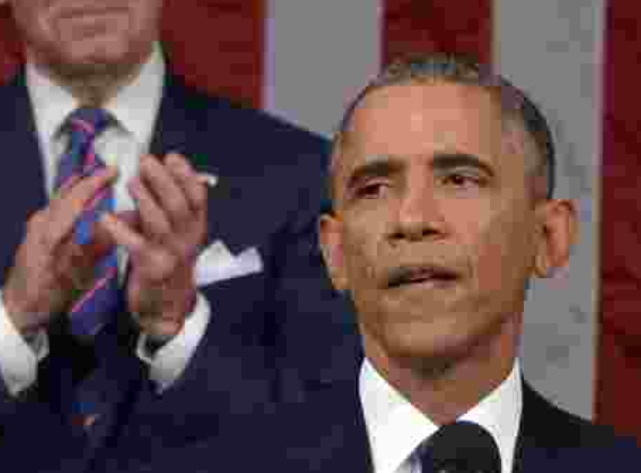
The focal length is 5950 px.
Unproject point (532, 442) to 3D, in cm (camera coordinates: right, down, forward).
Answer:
(23, 23, 651)

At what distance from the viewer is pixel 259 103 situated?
34.9 feet

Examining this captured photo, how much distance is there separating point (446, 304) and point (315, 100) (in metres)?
4.24

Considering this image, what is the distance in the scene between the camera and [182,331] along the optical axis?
8.03m

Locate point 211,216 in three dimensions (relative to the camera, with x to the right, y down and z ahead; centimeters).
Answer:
(-16, -3, 856)

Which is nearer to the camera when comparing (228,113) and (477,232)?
(477,232)

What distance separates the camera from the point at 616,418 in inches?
411

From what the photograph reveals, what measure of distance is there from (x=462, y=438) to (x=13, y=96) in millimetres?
3499

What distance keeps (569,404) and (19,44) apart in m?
1.19

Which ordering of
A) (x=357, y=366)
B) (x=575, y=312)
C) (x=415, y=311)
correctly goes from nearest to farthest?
1. (x=415, y=311)
2. (x=357, y=366)
3. (x=575, y=312)

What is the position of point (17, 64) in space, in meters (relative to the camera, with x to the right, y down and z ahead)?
(-0.54, -0.31, 10.60)

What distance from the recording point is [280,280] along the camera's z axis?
8463 mm

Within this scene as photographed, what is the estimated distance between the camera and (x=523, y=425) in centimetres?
657

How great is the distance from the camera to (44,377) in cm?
834

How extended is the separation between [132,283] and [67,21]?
29.0 inches

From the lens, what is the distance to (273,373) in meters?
8.20

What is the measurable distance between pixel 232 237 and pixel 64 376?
1.13 feet

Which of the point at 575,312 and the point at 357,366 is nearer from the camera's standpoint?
the point at 357,366

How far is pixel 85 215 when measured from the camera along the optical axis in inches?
320

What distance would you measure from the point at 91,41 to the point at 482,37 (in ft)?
6.89

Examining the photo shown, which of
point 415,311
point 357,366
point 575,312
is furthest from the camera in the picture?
point 575,312

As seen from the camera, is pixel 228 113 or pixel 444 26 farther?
pixel 444 26

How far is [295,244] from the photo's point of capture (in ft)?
27.9
